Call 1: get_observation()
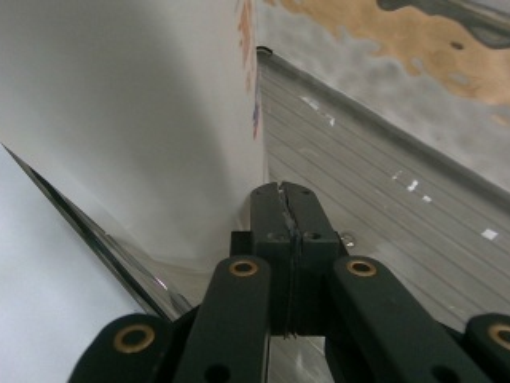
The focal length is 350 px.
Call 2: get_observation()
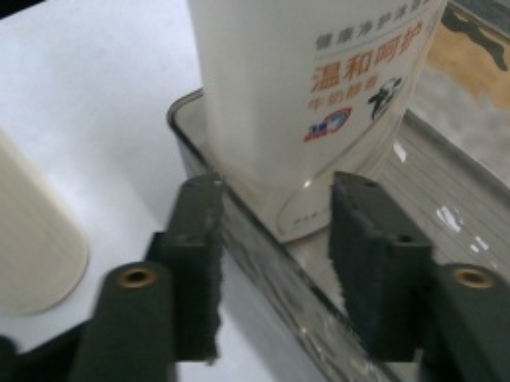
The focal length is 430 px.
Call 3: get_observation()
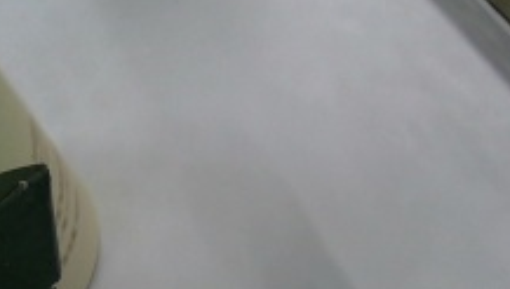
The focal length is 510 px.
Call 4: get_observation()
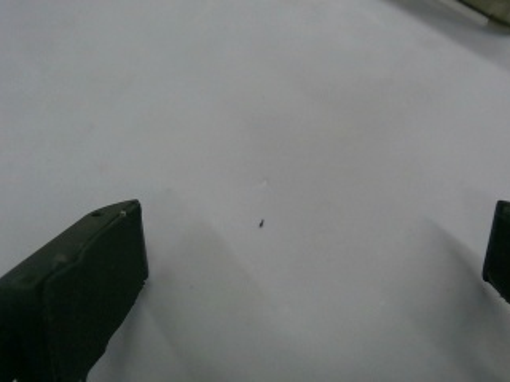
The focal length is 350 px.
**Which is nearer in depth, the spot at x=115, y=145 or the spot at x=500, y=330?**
the spot at x=500, y=330

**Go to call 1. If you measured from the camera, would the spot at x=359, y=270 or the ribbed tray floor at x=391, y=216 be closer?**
the spot at x=359, y=270

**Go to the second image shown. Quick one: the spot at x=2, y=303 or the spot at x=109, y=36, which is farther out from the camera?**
the spot at x=109, y=36

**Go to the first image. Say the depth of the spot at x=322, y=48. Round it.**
0.20 m

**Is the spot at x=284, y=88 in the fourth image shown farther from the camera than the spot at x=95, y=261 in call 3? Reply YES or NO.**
NO

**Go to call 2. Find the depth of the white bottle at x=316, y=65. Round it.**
0.13 m

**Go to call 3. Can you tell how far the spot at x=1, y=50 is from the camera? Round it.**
0.22 m

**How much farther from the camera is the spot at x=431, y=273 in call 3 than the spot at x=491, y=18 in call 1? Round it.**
0.04 m

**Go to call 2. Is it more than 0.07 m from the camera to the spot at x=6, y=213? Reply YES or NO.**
YES

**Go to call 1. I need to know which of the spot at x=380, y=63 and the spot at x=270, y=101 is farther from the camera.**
the spot at x=270, y=101

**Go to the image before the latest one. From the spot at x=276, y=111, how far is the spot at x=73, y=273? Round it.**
0.10 m

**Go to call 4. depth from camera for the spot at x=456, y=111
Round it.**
0.12 m

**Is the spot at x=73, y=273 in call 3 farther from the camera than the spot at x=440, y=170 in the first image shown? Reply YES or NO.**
NO

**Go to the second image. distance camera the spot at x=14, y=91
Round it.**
0.29 m

